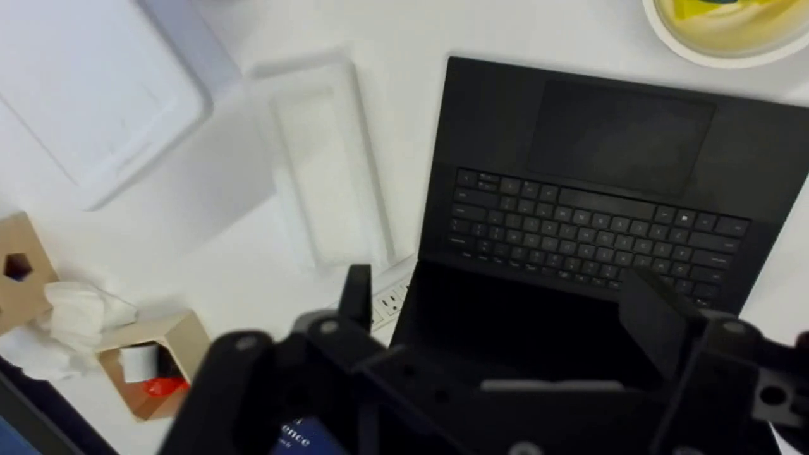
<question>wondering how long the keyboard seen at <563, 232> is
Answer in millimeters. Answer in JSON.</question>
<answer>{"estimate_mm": 288}</answer>
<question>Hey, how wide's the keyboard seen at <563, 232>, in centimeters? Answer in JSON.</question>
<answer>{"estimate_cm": 10.4}</answer>
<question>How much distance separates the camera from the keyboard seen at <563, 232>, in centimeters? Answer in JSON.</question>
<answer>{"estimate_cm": 49.4}</answer>
